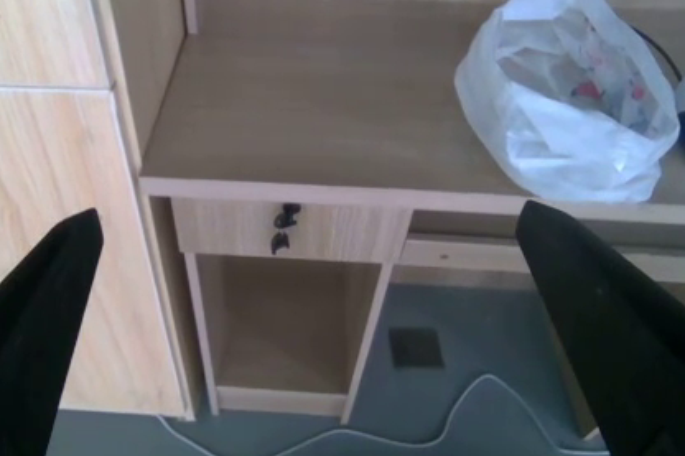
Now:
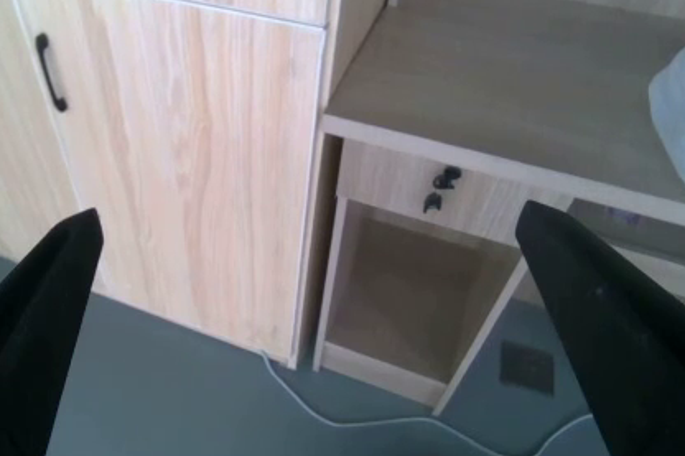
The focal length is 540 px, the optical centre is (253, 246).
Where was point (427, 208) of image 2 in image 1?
[276, 248]
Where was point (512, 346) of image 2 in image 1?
[397, 331]
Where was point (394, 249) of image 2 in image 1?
[265, 267]
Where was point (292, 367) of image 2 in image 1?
[191, 419]
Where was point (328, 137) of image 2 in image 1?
[153, 199]
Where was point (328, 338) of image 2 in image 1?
[219, 383]
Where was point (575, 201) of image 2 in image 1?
[415, 213]
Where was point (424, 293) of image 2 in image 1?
[303, 306]
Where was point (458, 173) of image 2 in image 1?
[297, 208]
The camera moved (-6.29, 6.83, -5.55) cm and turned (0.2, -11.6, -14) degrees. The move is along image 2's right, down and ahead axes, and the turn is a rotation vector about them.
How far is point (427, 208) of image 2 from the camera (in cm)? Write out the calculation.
Same point in image 1: (276, 248)
Lens distortion: small
Without the rotation = (276, 248) rotated by (-0.2, 11.6, 14) degrees = (385, 269)
Shift in y = 269 − 208 = 61 px
Pixels from centre = 269 − 246 = 23 px
Depth = (focal length × move down − pixels from centre × move ahead) ÷ shift = (540 × 6.83 − 23 × (-5.55)) ÷ 61 = (3688.2 − (-127.65)) ÷ 61 = 3815.85 ÷ 61 = 62.6 cm
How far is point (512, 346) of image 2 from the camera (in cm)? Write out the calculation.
Same point in image 1: (397, 331)
Lens distortion: small
Without the rotation = (397, 331) rotated by (-0.2, 11.6, 14) degrees = (494, 388)
Shift in y = 388 − 346 = 42 px
Pixels from centre = 388 − 246 = 142 px
Depth = (focal length × move down − pixels from centre × move ahead) ÷ shift = (540 × 6.83 − 142 × (-5.55)) ÷ 42 = (3688.2 − (-788.1)) ÷ 42 = 4476.3 ÷ 42 = 106.6 cm
